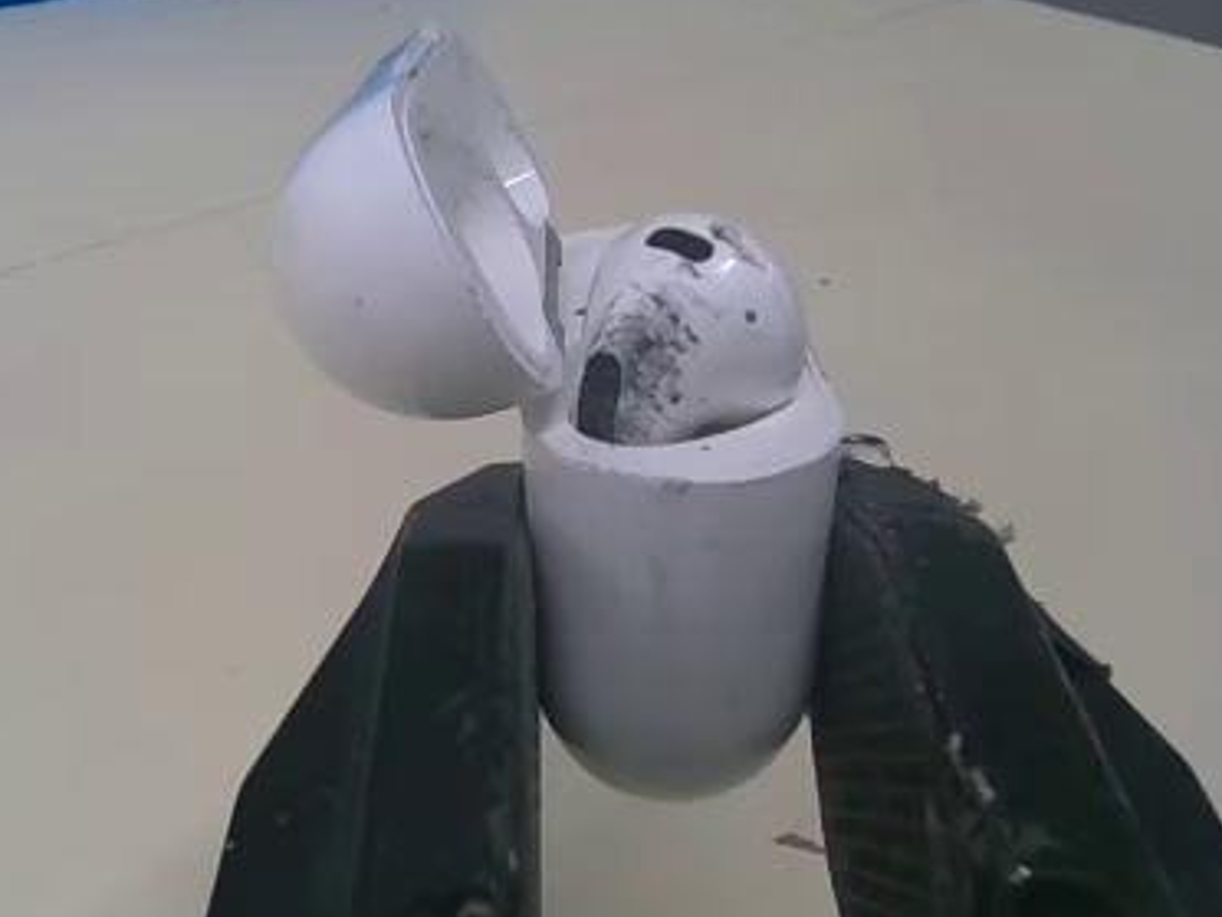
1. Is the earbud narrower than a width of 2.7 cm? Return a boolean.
True
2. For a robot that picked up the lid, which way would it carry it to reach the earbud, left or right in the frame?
Right.
